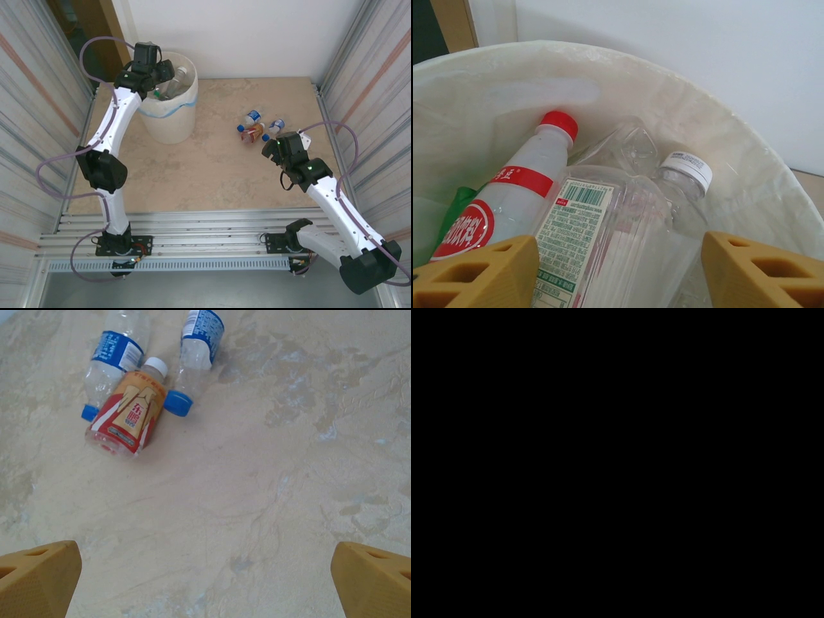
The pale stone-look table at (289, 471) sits 263mm from the camera.
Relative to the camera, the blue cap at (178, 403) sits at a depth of 279mm.
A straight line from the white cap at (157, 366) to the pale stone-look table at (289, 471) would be 202mm long.
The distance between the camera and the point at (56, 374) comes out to 407mm.
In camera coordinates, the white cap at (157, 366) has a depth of 313mm.
